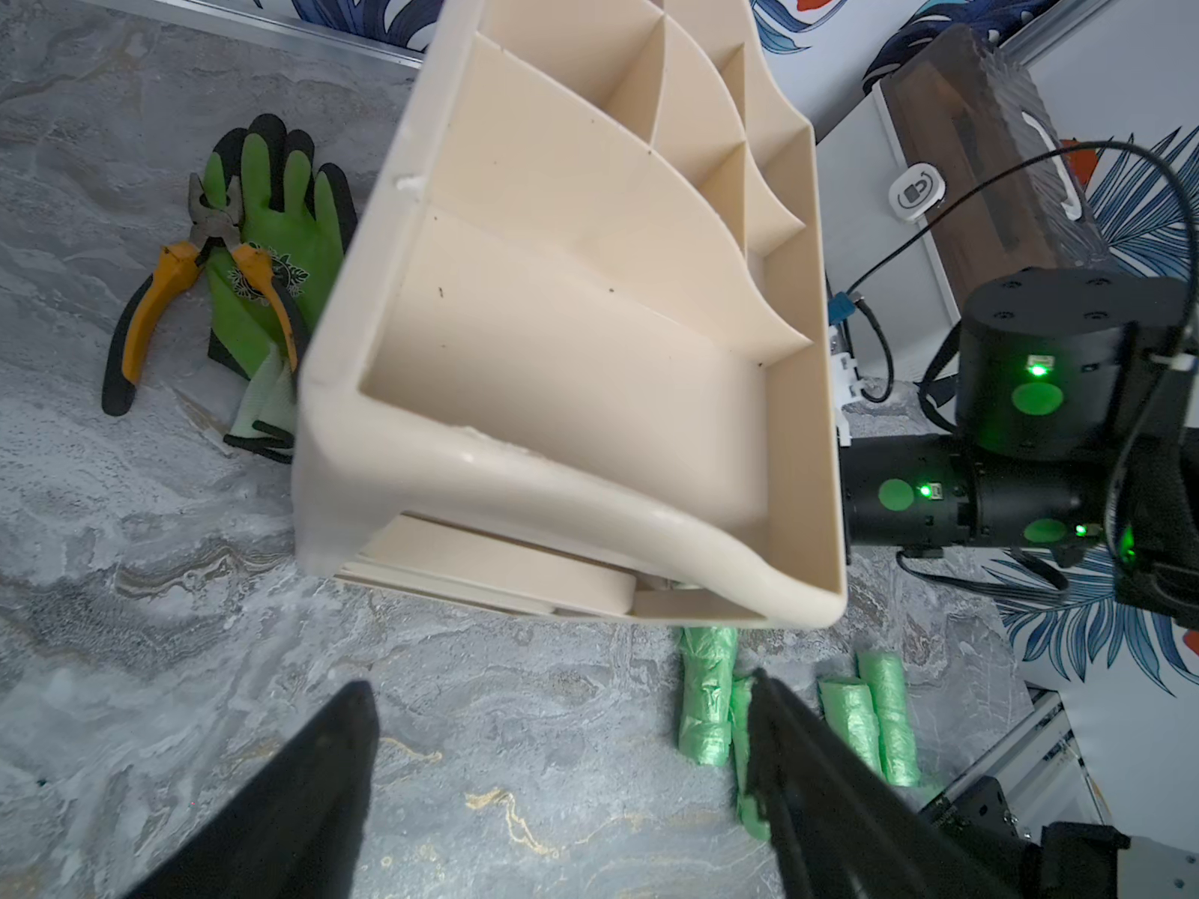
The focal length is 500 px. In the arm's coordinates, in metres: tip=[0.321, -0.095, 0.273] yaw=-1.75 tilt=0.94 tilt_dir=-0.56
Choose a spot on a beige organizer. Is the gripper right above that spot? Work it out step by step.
Beige organizer: at (560, 350)
Spot straight below the gripper: (375, 658)
Gap right in the picture: about 0.013 m
Gap up in the picture: about 0.091 m
Picture right, in the arm's axes = (cos(yaw), sin(yaw)) = (cos(-1.75), sin(-1.75)) = (-0.178, -0.984)
Picture up, in the arm's axes = (-sin(yaw), cos(yaw)) = (0.984, -0.178)
Move = gap right * picture right + gap up * picture up = 0.013 * (-0.178, -0.984) + 0.091 * (0.984, -0.178) = (0.087, -0.029) m
Goal = tip + move = (0.321, -0.095) + (0.087, -0.029) = (0.408, -0.124) m
Distance to move = sqrt(0.087^2 + (-0.029)^2) = 0.092 m
Lined up (within 0.02 m)? 0.092 >= 0.02, so no
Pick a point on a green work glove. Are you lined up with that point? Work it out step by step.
Green work glove: at (272, 233)
Spot straight below the gripper: (375, 658)
Gap right in the picture: about -0.103 m
Gap up in the picture: about 0.254 m
Picture right, in the arm's axes = (cos(yaw), sin(yaw)) = (cos(-1.75), sin(-1.75)) = (-0.178, -0.984)
Picture up, in the arm's axes = (-sin(yaw), cos(yaw)) = (0.984, -0.178)
Move = gap right * picture right + gap up * picture up = -0.103 * (-0.178, -0.984) + 0.254 * (0.984, -0.178) = (0.268, 0.056) m
Goal = tip + move = (0.321, -0.095) + (0.268, 0.056) = (0.589, -0.039) m
Distance to move = sqrt(0.268^2 + 0.056^2) = 0.274 m
Lined up (within 0.02 m)? 0.274 >= 0.02, so no
